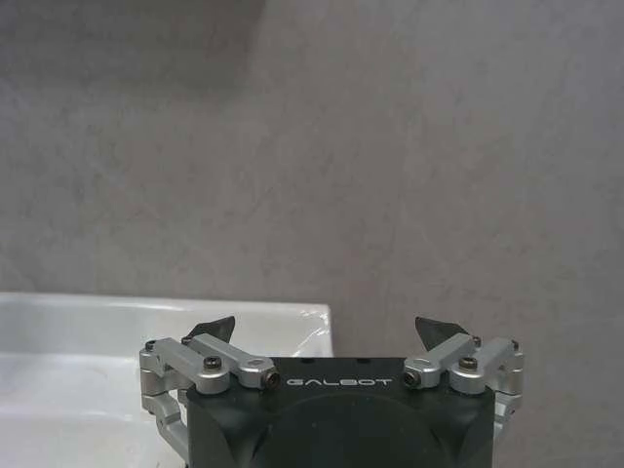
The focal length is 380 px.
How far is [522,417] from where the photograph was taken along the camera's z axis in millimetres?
564

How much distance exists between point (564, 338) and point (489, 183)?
0.851ft

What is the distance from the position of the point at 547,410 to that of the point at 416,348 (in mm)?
236

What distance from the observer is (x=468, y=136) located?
463 mm

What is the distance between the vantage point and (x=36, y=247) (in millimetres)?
455

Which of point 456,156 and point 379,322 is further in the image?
point 379,322

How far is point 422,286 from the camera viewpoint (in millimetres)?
504

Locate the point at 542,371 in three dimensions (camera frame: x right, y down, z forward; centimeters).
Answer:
(34.1, 19.7, 54.8)

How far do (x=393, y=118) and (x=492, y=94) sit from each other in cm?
12.4

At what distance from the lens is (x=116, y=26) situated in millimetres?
407

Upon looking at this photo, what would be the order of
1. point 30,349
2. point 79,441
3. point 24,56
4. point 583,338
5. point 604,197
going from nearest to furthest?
1. point 79,441
2. point 24,56
3. point 30,349
4. point 604,197
5. point 583,338

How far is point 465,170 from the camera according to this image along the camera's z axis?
18.60 inches

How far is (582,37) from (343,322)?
450 mm

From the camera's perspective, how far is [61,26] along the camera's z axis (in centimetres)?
40.4

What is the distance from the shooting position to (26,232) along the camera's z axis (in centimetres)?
45.0

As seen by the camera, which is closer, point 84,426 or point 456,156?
point 84,426

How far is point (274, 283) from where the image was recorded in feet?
1.599

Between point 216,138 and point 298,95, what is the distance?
0.353ft

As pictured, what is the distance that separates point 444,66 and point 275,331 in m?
0.373

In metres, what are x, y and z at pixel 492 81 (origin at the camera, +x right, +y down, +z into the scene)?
(0.221, -0.185, 0.450)

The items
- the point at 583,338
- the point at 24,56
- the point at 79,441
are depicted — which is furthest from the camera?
the point at 583,338

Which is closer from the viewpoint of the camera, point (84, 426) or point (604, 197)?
point (84, 426)

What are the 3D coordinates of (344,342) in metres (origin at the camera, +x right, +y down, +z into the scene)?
(0.050, 0.144, 0.515)
